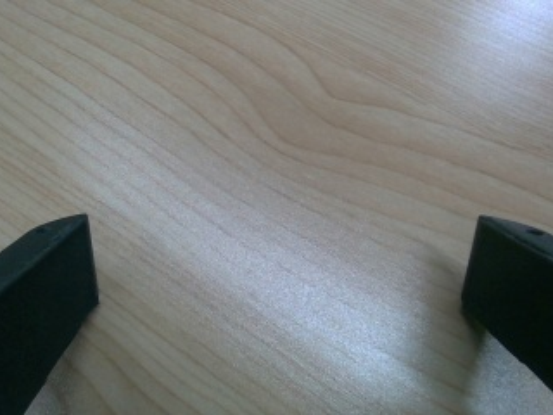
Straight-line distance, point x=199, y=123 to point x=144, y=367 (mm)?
Approximately 75 mm.
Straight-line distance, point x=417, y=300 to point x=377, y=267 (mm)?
Approximately 13 mm.
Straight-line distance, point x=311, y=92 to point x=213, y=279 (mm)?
Approximately 73 mm.
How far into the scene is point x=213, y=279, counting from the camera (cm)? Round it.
Its depth is about 10 cm.
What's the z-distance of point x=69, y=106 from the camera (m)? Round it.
The camera is 0.12 m from point x=69, y=106.
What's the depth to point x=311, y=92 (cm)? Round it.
13 cm from the camera.
